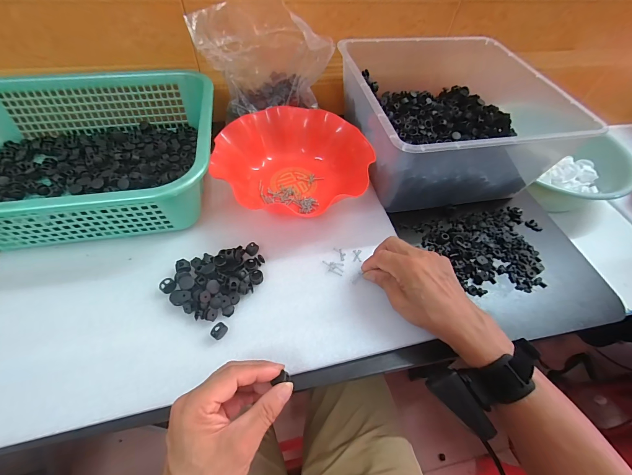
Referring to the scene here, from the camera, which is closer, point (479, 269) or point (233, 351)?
point (233, 351)

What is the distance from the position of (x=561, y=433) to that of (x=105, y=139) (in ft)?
2.30

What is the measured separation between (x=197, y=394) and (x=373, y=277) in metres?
0.23

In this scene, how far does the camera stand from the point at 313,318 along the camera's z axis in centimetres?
34.7

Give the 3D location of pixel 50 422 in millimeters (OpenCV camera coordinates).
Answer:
(-247, 172, 272)

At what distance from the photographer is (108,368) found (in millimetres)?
303

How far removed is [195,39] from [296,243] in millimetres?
350

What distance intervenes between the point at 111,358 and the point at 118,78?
0.43 metres

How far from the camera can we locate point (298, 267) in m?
0.38

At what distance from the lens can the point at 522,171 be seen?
1.635 feet

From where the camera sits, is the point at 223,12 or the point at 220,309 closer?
the point at 220,309

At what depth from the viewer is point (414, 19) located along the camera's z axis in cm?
51.3

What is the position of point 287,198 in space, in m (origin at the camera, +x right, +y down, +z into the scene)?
(-0.045, -0.061, 0.452)

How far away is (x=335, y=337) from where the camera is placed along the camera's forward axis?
33.5 centimetres

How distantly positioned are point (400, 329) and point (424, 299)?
5.4cm

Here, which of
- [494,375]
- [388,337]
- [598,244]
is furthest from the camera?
[598,244]

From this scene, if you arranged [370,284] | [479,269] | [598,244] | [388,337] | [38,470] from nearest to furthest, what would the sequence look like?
[388,337] → [370,284] → [479,269] → [598,244] → [38,470]

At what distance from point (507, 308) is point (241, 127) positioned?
0.46 m

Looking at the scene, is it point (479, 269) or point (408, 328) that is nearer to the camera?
point (408, 328)

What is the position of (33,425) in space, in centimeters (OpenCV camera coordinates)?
(-25.9, 17.3, 26.9)

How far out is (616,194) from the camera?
1.841ft

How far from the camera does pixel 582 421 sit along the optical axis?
0.27 meters

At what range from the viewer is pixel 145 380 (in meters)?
0.30
